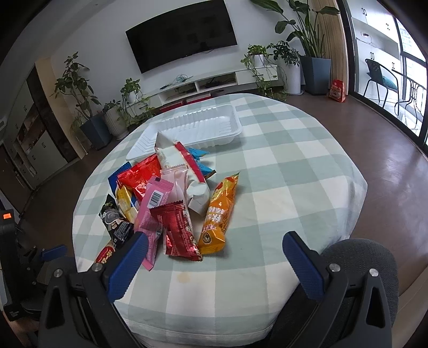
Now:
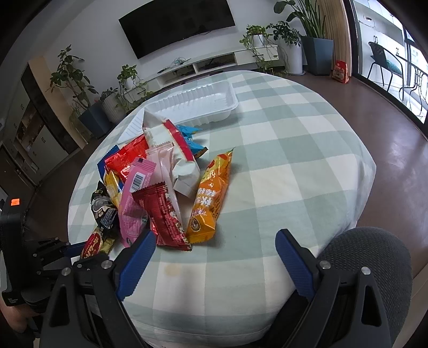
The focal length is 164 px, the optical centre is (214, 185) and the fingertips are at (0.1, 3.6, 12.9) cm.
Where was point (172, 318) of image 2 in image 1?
[184, 320]
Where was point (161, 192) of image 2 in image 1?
[179, 209]
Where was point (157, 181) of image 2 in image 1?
[175, 200]
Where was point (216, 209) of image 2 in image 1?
[224, 225]
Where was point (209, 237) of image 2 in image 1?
[219, 248]
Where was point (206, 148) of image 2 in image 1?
[214, 171]
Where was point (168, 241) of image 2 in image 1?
[182, 252]
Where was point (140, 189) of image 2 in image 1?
[158, 206]
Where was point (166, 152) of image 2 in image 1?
[181, 173]
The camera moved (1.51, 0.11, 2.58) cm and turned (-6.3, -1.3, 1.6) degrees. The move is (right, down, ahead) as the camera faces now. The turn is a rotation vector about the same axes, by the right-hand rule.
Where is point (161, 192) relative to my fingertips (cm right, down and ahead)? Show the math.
Same point in image 1: (179, 209)
Lens distortion: small
With the camera's turn undone = (179, 209) rotated by (6.3, 1.3, -1.6) degrees = (184, 192)
Disparity in x = 184 − 161 = 23 px
Pixels from centre = 184 − 214 = -30 px
Depth = (focal length × move right − pixels from centre × move ahead) ÷ disparity = (164 × 1.51 − (-30) × 2.58) ÷ 23 = (247.64 − (-77.4)) ÷ 23 = 325.04 ÷ 23 = 14.1 cm
Right of the camera = (x − centre x) × depth ÷ focal length = (161 − 214) × 14.1 ÷ 164 = -4.6 cm
Down from the camera = (y − centre y) × depth ÷ focal length = (192 − 185) × 14.1 ÷ 164 = 0.6 cm
From the fingertips = (right, down, depth) − fingertips = (-4.6, 0.6, 14.1) − (0.1, 3.6, 12.9) = (-4.7, -3.0, 1.2) cm
Between the fingers? no
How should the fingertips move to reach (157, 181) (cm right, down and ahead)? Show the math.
Same point in image 1: (175, 200)
Lens distortion: too large to triangulate
Depth by eye ≈ 15.6 cm
Right of the camera ≈ -5.6 cm
Down from the camera ≈ -0.3 cm
From the fingertips = (right, down, depth) − fingertips = (-5.6, -0.3, 15.6) − (0.1, 3.6, 12.9) = (-5.7, -3.9, 2.7) cm
Between the fingers? no
